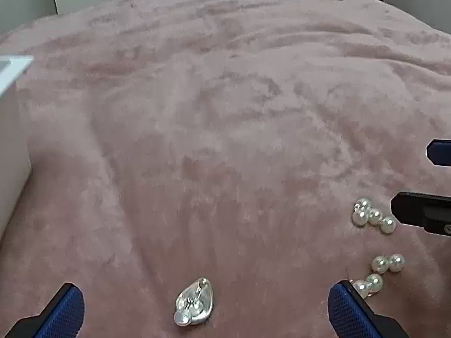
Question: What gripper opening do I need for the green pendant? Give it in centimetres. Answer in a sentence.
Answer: I don't see any green pendant in this image.

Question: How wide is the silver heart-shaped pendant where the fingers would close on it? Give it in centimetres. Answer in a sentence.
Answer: From the image, the width of the silver heart-shaped pendant is estimated at 2.0 cm.

